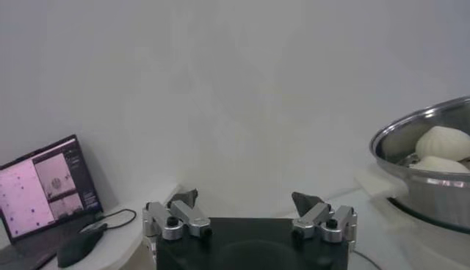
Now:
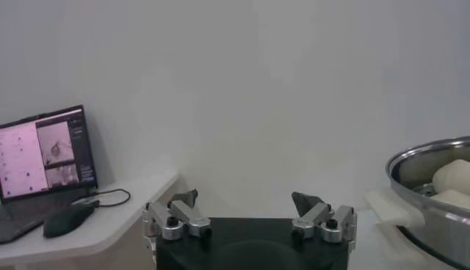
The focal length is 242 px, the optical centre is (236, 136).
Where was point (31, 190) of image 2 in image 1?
[38, 225]
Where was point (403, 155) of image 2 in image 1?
[384, 132]
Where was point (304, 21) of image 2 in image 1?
[274, 19]
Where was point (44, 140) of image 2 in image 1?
[43, 175]
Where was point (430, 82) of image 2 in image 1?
[402, 57]
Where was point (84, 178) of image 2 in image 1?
[88, 205]
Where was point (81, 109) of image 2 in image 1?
[75, 138]
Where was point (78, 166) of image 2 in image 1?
[80, 194]
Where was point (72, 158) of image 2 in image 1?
[73, 187]
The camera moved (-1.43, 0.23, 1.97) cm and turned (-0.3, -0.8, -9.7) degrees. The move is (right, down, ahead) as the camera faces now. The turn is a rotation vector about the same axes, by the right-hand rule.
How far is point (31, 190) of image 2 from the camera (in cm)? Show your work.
Match in image 1: (38, 225)
Lens distortion: small
With the camera's turn undone = (38, 225) rotated by (0.3, 0.8, 9.7) degrees = (32, 189)
Disparity in x = 32 - 31 = 1 px, too small to triangulate
Depth ~ 76.9 cm
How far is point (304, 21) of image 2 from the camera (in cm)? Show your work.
Match in image 1: (274, 19)
Lens distortion: small
With the camera's turn undone = (274, 19) rotated by (0.3, 0.8, 9.7) degrees = (297, 26)
Disparity in x = 297 - 304 = -7 px, too small to triangulate
Depth ~ 59.4 cm
